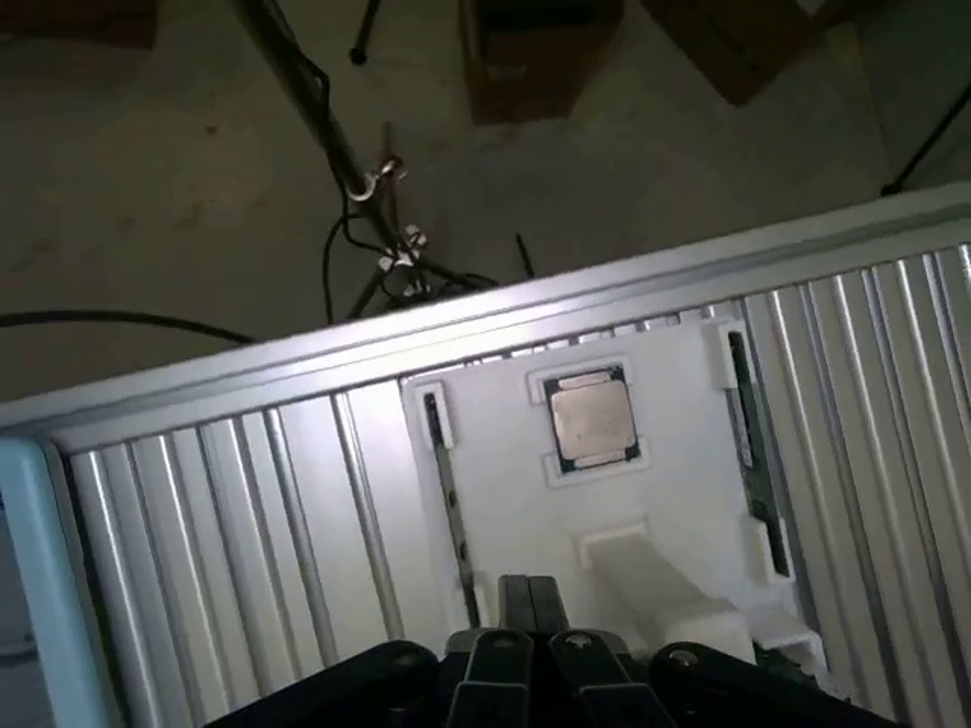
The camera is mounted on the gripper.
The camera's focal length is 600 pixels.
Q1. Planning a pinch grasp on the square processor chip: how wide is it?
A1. Approximately 4.3 cm.

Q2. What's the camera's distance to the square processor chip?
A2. I'd estimate 32.6 cm.

